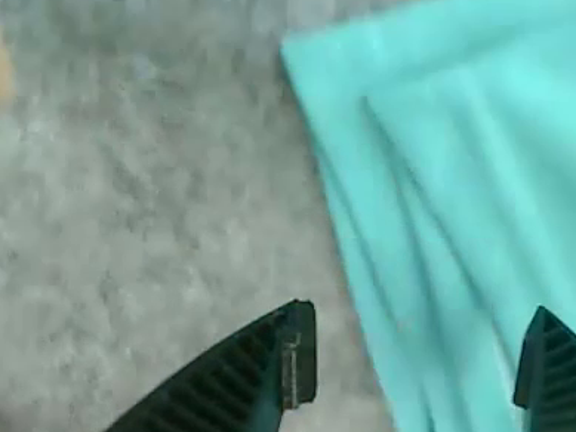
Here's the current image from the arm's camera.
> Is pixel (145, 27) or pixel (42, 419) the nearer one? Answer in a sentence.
Pretty sure it's pixel (145, 27).
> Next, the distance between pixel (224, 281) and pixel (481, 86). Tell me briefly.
Straight line: 3 in.
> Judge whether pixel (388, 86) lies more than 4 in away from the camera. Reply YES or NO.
YES.
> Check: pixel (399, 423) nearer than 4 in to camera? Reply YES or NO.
NO.
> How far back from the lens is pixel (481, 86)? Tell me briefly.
Approximately 5 in.
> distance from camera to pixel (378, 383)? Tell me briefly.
About 7 in.
